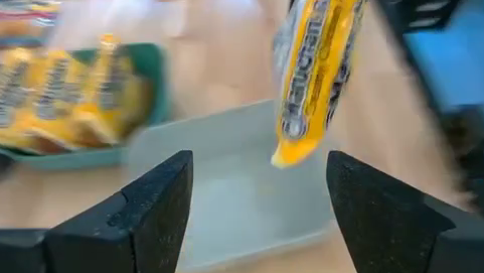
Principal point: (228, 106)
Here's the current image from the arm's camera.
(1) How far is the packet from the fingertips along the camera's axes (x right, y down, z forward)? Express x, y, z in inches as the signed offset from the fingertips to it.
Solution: 1.5, -2.1, 2.5
